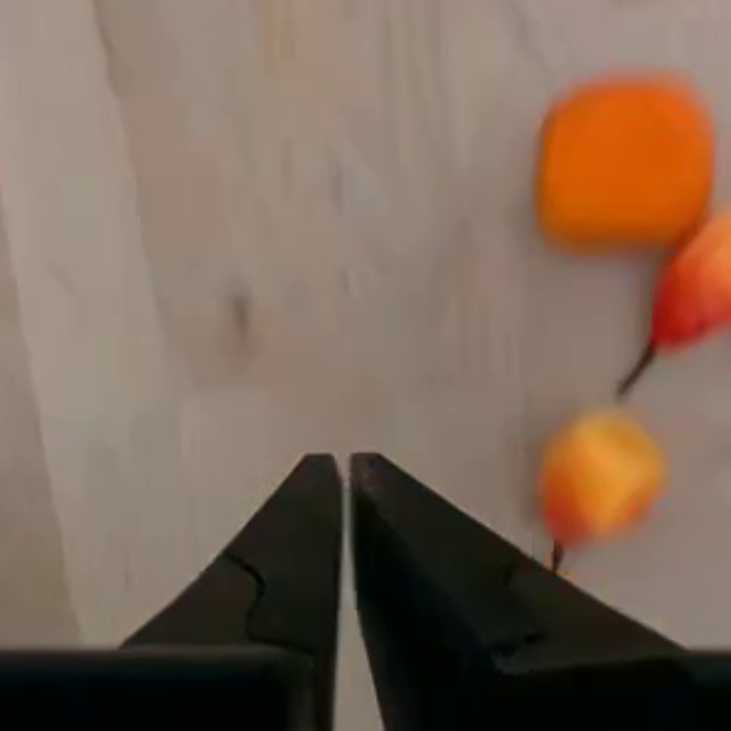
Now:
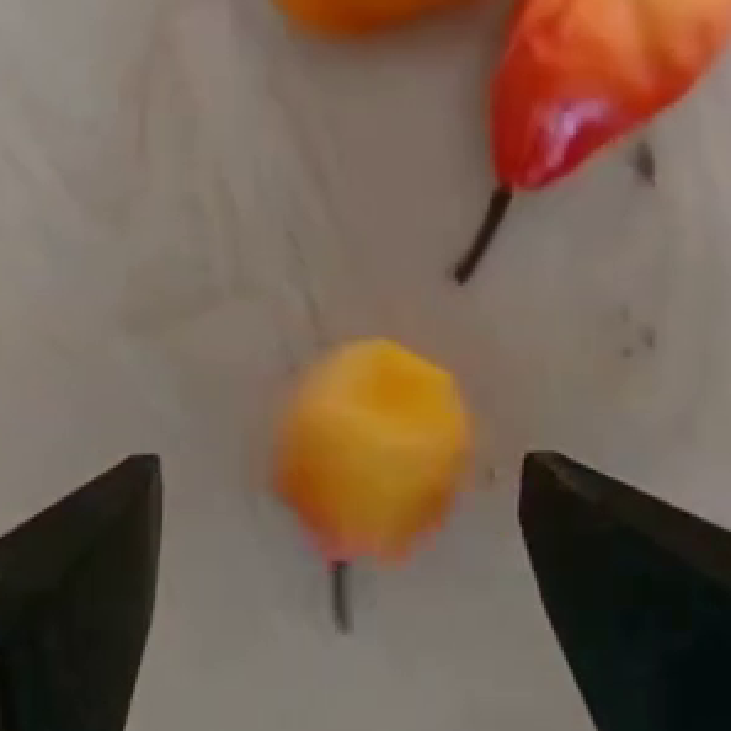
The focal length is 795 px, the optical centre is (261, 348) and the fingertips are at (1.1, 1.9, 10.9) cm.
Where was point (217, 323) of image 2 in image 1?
[468, 394]
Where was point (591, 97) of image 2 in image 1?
[711, 306]
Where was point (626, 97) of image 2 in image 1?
[729, 310]
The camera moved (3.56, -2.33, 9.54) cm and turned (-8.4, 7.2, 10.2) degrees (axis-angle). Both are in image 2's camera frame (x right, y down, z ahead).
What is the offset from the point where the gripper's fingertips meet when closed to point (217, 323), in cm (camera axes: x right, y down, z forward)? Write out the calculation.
Match in image 1: (468, 394)
Lens distortion: small
Corrected for the turn = (468, 394) rotated by (8.4, -7.2, -10.2) degrees = (360, 250)
Shift in x = 360 - 217 = 143 px
Pixels from centre = 360 - 261 = 99 px
Depth = (focal length * move right - pixels from centre * move ahead) / shift = (795 * 3.56 - 99 * 9.54) / 143 = (2830.2 - 944.46) / 143 = 1885.74 / 143 = 13.2 cm
Right of the camera = (x - centre x) * depth / focal length = (217 - 261) * 13.2 / 795 = -0.7 cm
Down from the camera = (y - centre y) * depth / focal length = (323 - 348) * 13.2 / 795 = -0.4 cm
From the fingertips = (right, down, depth) - fingertips = (-0.7, -0.4, 13.2) - (1.1, 1.9, 10.9) = (-1.8, -2.3, 2.3) cm
Between the fingers? no
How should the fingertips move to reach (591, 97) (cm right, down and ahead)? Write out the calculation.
Match in image 1: (711, 306)
Lens distortion: small
Corrected for the turn = (711, 306) rotated by (8.4, -7.2, -10.2) degrees = (573, 125)
Shift in y = 125 - 97 = 28 px
Pixels from centre = 125 - 348 = -223 px
Depth = (focal length * move down - pixels from centre * move ahead) / shift = (795 * (-2.33) - (-223) * 9.54) / 28 = (-1852.35 - (-2127.42)) / 28 = 275.07 / 28 = 9.8 cm
Right of the camera = (x - centre x) * depth / focal length = (591 - 261) * 9.8 / 795 = 4.1 cm
Down from the camera = (y - centre y) * depth / focal length = (97 - 348) * 9.8 / 795 = -3.1 cm
From the fingertips = (right, down, depth) - fingertips = (4.1, -3.1, 9.8) - (1.1, 1.9, 10.9) = (3.0, -5.0, -1.1) cm
Between the fingers? no
